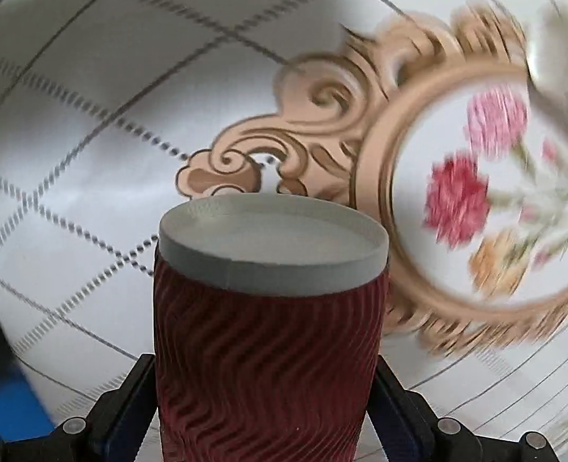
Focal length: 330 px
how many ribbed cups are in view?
One
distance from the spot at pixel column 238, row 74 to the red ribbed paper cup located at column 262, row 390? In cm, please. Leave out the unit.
13.2
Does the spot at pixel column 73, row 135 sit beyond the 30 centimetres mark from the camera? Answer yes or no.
No.
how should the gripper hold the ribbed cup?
Gently by the sides, without crushing it
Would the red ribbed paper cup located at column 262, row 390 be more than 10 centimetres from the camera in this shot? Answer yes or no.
No.
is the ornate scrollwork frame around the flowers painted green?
No, it's a tan gold color
